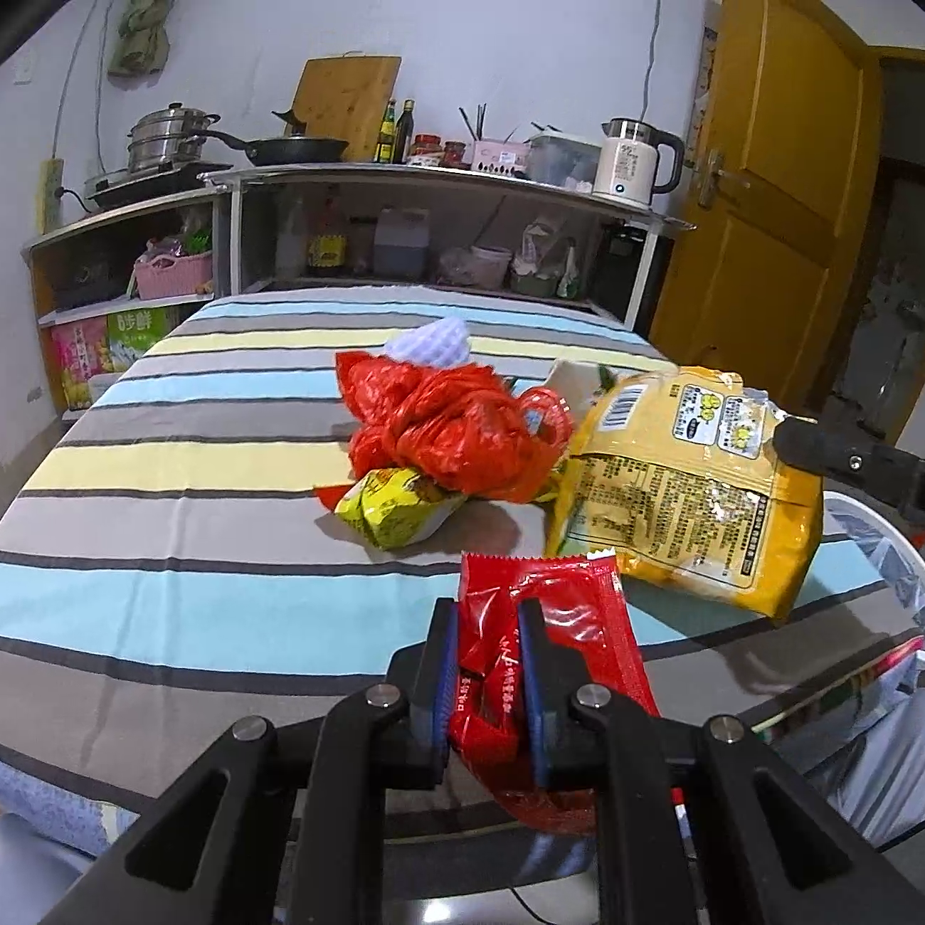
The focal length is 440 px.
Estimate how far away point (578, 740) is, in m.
0.068
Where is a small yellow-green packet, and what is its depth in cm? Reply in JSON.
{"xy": [395, 509], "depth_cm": 16.2}
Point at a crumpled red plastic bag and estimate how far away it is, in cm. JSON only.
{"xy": [452, 427], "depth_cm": 15.6}
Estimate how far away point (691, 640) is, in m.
0.168
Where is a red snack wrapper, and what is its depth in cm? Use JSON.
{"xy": [580, 611], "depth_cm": 12.9}
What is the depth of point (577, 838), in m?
0.102
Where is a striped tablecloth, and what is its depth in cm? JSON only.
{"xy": [175, 455], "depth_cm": 20.5}
